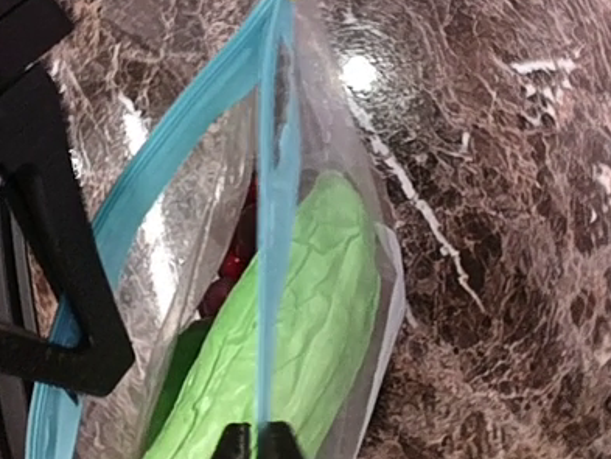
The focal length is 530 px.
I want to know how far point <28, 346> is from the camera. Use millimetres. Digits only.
105

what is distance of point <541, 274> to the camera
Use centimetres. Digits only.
25.7

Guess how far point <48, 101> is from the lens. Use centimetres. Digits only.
9.3

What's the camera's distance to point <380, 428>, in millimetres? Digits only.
257

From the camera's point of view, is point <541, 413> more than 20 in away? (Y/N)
N

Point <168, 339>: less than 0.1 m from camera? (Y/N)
N

